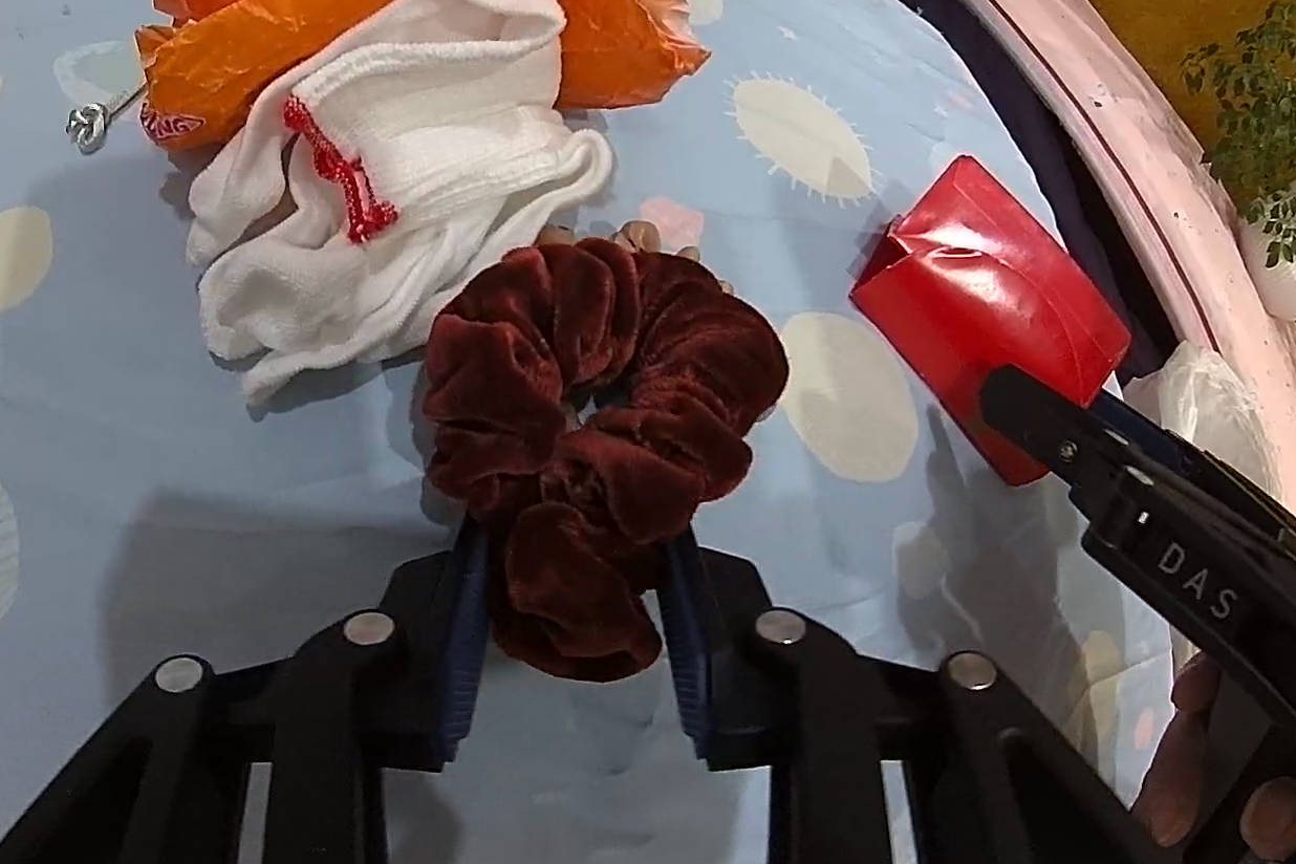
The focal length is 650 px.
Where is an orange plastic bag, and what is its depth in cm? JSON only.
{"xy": [253, 14], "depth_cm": 9.1}
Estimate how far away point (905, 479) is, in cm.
16.6
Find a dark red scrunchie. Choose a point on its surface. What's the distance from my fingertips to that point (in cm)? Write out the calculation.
Where the fingertips would meet: pixel (571, 506), depth: about 13.1 cm
Dark red scrunchie: pixel (549, 326), depth: about 11.9 cm
Forward = object depth - fingertip depth = 11.9 - 13.1 = -1.2 cm
Right of the fingertips: about -0.4 cm
Down from the fingertips: about -3.7 cm
Straight-line distance = sqrt(forward^2 + right^2 + down^2) = sqrt((-1.2)^2 + (-0.4)^2 + (-3.7)^2) = 3.9 cm
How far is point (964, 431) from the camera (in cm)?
18.3
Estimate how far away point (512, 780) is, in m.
0.104
